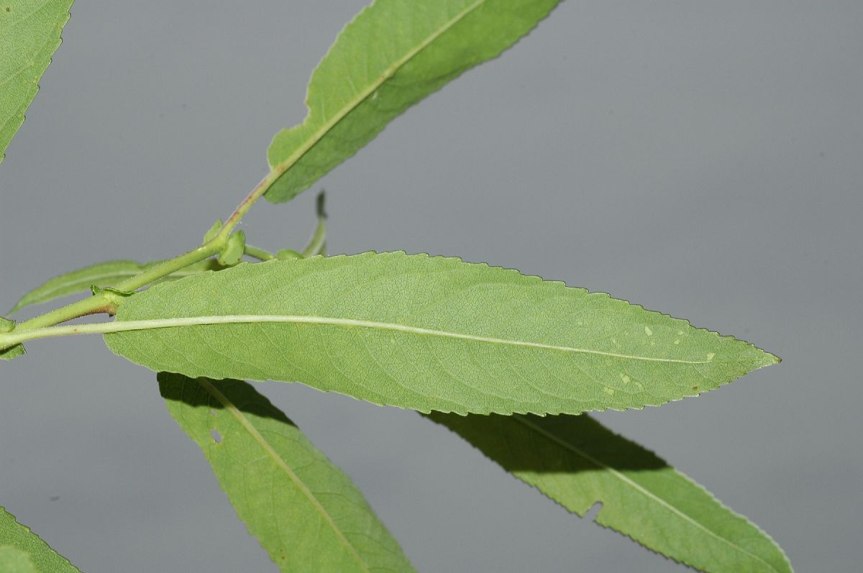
From the lens, the green leaf at (426, 336) is about 191 mm away.
Subtracting the depth of pixel (552, 323) from that of pixel (400, 72) gives 39 mm.
Pixel (174, 355) sits 190 mm from the camera.
The camera's distance to pixel (701, 340) comes out to 186 mm.
The 3D distance between pixel (701, 340) and the green leaf at (426, 336) comes to 35 mm.
A straight line from pixel (400, 72) to pixel (174, 355) would be 64 mm long.
